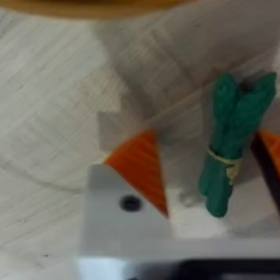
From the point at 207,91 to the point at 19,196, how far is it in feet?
0.542

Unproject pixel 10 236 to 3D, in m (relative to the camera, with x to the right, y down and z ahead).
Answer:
(-0.114, 0.085, 0.247)

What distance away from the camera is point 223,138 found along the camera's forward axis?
0.181 meters

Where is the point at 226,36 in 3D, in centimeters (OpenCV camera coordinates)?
(4.9, -5.9, 16.3)

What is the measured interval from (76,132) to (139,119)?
45 mm

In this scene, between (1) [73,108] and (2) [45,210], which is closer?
(1) [73,108]

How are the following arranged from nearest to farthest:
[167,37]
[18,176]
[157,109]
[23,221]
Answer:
[167,37]
[157,109]
[18,176]
[23,221]

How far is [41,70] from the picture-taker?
0.177m

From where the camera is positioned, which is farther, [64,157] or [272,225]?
[272,225]

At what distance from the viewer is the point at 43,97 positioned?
185 millimetres

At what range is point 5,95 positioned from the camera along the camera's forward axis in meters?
0.185

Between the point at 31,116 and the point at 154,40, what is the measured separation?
0.096 m

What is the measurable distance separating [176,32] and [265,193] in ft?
0.448

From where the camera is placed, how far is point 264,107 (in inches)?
6.54

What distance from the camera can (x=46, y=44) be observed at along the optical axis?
169mm

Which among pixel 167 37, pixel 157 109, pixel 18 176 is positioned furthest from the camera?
pixel 18 176

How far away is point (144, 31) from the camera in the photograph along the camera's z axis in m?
0.164

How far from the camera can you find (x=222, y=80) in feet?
0.555

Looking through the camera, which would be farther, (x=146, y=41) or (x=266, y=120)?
(x=266, y=120)

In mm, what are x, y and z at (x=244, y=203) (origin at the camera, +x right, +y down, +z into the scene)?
(81, 49, 221)

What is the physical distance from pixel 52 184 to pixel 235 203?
0.471 feet

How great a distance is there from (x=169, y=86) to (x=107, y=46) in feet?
0.146

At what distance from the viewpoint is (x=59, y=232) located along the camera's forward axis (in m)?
0.243
